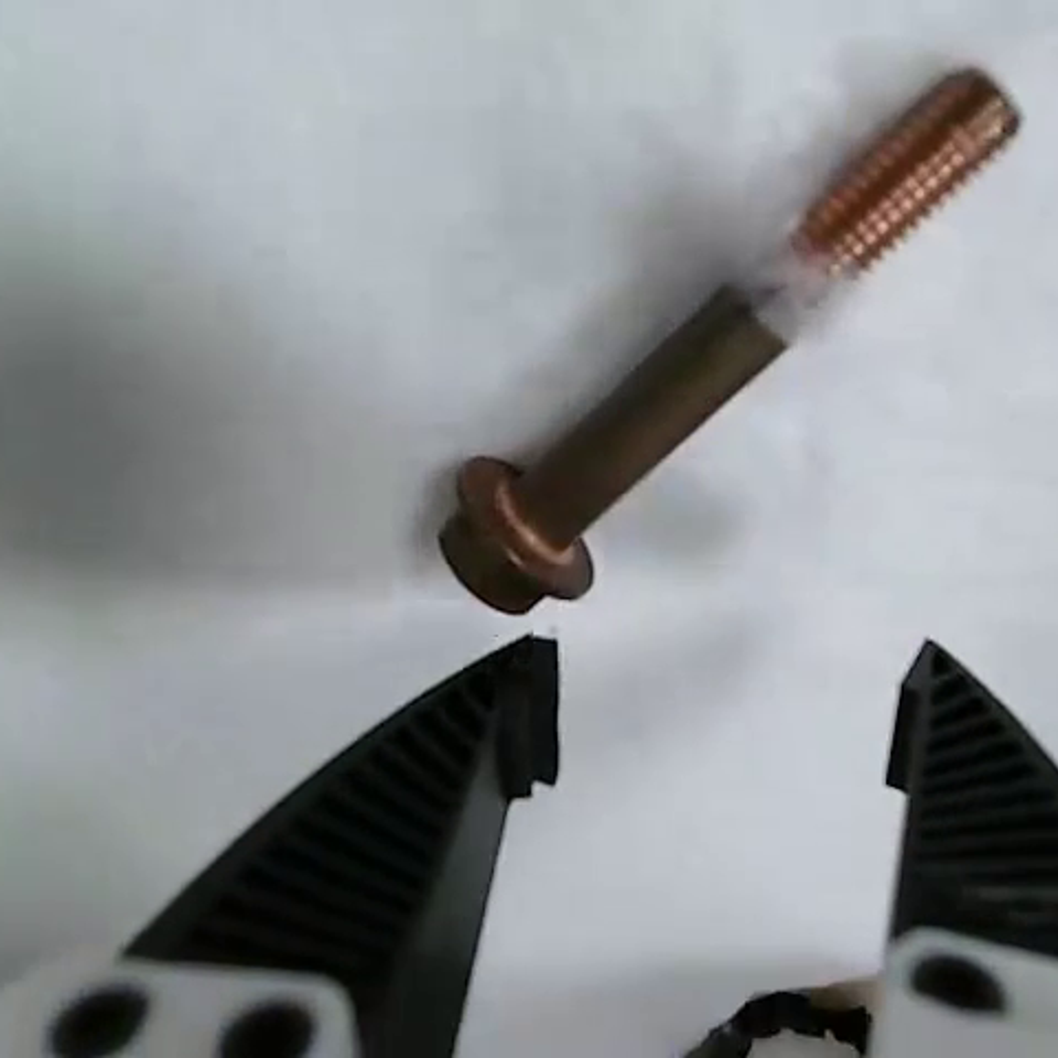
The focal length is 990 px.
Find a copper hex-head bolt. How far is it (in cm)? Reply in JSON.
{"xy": [512, 538], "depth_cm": 12.1}
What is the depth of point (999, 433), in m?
0.13
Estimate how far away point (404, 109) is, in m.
0.10
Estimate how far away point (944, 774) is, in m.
0.10
